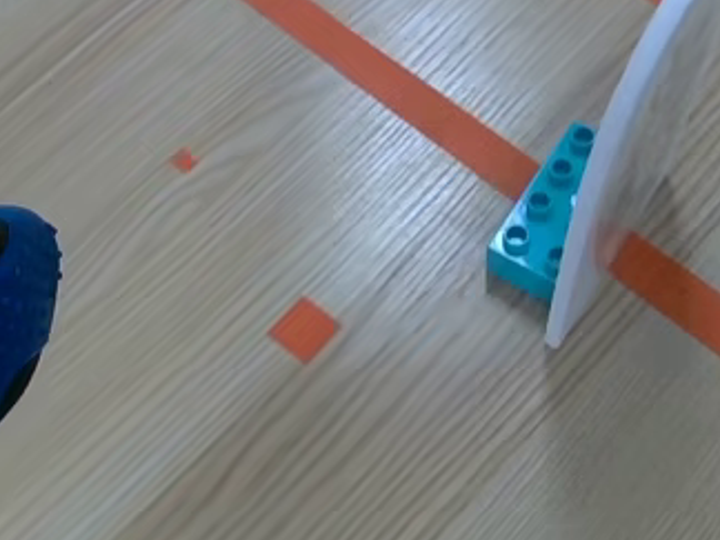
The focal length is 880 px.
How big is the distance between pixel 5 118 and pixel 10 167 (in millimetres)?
26

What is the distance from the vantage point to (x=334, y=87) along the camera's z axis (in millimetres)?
363

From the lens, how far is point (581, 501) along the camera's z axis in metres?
0.290

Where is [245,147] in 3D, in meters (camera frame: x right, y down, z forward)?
(-0.047, -0.050, 0.355)

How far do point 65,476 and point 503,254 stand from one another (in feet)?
0.563

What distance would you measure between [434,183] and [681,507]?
143 millimetres

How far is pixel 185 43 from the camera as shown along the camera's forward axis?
0.379m

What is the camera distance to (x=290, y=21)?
37.9 centimetres

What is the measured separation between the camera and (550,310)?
0.317 metres

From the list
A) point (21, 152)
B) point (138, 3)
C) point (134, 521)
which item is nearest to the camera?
point (134, 521)

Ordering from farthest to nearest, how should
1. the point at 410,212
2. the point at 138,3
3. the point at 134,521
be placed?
the point at 138,3 → the point at 410,212 → the point at 134,521

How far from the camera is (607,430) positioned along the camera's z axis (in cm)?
29.9

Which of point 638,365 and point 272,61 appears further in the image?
point 272,61

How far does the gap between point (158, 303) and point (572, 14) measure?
21.0 centimetres

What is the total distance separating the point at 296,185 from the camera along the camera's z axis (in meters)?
0.346

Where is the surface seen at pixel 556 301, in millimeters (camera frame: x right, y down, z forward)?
(63, 10, 286)

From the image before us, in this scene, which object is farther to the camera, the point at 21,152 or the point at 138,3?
the point at 138,3

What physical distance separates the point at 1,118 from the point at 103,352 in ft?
0.401

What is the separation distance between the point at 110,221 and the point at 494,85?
0.542 ft

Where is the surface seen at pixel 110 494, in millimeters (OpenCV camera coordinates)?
(-86, 77, 303)

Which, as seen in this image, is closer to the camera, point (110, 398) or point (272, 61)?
point (110, 398)

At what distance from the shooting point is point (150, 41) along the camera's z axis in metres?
0.381

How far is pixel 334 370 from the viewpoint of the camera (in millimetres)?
315
